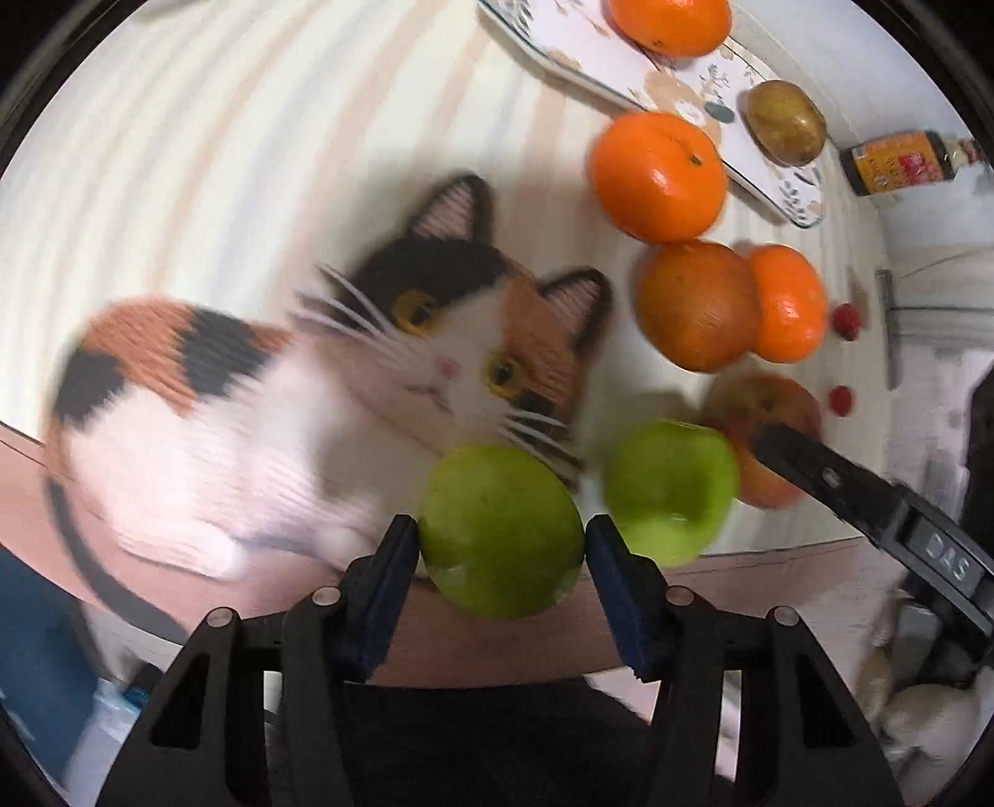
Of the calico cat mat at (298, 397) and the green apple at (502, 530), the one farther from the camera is the calico cat mat.
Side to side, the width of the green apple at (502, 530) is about 5 centimeters.
